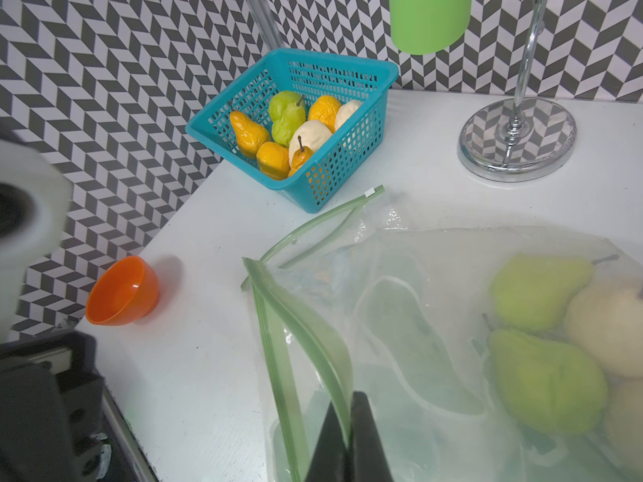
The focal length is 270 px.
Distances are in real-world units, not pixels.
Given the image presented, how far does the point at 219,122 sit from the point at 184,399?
0.46 meters

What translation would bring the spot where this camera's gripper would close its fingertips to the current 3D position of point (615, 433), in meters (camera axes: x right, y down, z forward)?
(0.206, 0.077, 0.094)

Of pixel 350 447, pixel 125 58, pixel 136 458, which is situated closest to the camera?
pixel 350 447

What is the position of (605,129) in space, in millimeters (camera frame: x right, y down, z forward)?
(384, -141, 363)

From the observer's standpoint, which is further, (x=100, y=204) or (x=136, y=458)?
(x=100, y=204)

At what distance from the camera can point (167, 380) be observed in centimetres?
37.7

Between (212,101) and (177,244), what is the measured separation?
27.1cm

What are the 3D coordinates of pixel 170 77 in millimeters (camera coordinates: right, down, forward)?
(-290, -292, 531)

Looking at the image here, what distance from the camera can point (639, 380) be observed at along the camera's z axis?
0.19 metres

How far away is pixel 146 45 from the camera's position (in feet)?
1.60

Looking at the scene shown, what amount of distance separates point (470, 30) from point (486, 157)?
0.20m

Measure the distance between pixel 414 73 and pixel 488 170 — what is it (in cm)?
26.2

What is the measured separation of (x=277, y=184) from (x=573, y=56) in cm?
43.8

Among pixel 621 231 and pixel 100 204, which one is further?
pixel 100 204

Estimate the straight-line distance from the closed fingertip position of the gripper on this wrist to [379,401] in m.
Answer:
0.20

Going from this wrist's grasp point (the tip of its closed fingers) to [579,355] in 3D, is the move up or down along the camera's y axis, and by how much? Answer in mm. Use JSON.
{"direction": "down", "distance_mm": 33}

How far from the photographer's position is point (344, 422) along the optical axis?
0.250ft

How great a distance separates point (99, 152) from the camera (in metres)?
0.48

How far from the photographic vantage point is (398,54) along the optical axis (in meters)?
0.51

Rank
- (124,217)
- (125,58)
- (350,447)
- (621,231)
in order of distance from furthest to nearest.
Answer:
(124,217) > (125,58) > (621,231) > (350,447)

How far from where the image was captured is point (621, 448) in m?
0.18

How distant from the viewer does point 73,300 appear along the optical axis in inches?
20.60

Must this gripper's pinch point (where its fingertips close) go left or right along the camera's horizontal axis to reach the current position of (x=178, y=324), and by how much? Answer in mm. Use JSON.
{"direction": "left", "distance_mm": 229}

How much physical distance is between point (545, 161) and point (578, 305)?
0.653ft

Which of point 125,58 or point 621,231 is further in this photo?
point 125,58

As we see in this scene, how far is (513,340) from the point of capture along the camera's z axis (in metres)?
0.24

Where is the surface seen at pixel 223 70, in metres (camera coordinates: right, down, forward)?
(-0.213, -0.348, 0.602)
